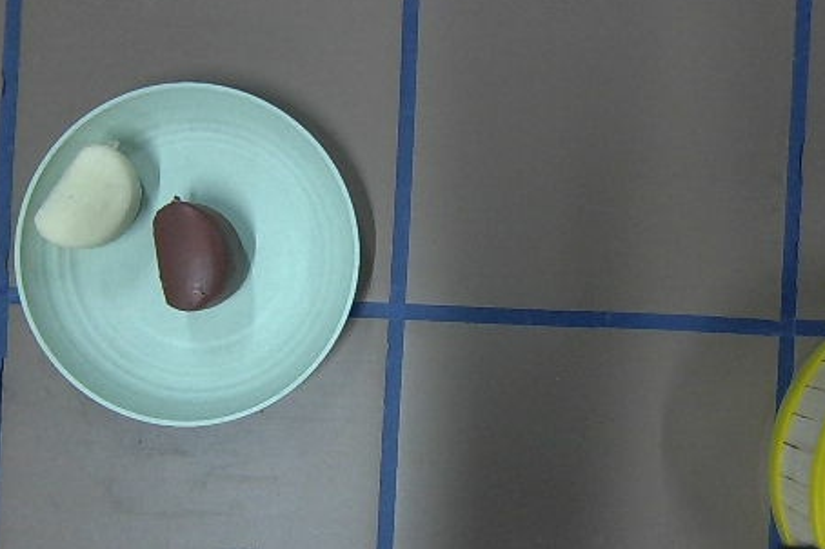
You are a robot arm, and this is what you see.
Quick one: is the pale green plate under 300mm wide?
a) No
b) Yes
b)
